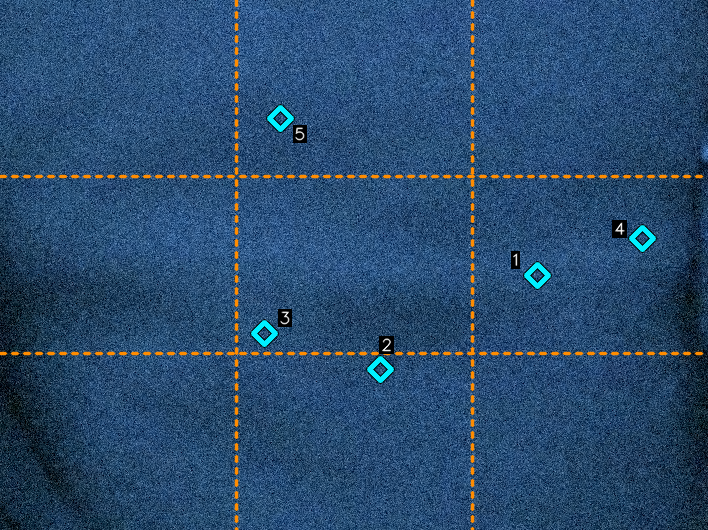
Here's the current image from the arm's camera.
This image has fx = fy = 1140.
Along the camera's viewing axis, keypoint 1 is 96 millimeters out.
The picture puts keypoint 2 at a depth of 94 millimeters.
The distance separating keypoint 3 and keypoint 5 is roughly 18 millimeters.
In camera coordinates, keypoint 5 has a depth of 97 millimeters.
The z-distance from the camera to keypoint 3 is 95 millimeters.
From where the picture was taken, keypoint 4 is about 99 millimeters away.
